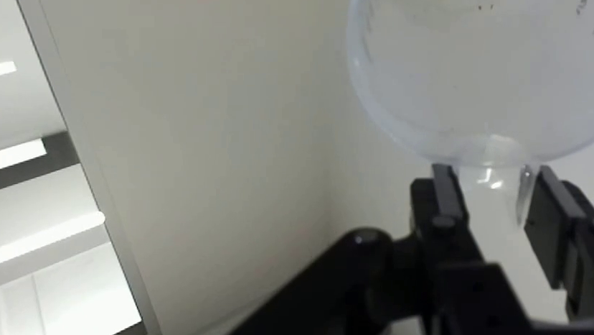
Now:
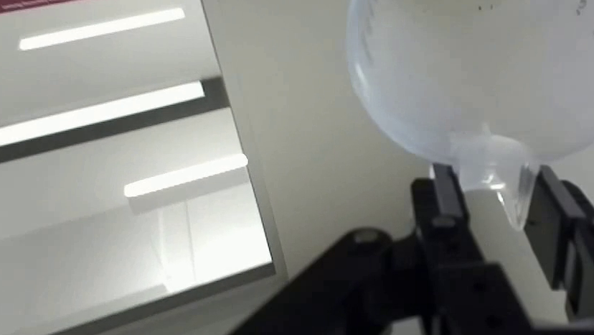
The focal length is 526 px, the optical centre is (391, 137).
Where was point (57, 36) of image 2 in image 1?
out of view
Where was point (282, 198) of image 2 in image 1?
[147, 252]
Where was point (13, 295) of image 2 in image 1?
out of view
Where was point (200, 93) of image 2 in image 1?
[41, 152]
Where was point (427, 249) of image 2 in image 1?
on the gripper
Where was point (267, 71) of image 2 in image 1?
[118, 119]
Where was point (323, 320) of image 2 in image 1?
on the gripper
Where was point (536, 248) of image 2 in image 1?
on the gripper
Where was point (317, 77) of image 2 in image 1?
[174, 120]
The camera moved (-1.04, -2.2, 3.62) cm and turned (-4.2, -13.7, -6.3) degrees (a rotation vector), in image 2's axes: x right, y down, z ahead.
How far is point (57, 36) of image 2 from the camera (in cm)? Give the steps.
In image 1: out of view, so can't triangulate
Depth: about 100.3 cm
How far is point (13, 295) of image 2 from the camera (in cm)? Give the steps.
In image 1: out of view, so can't triangulate
Depth: about 127.7 cm
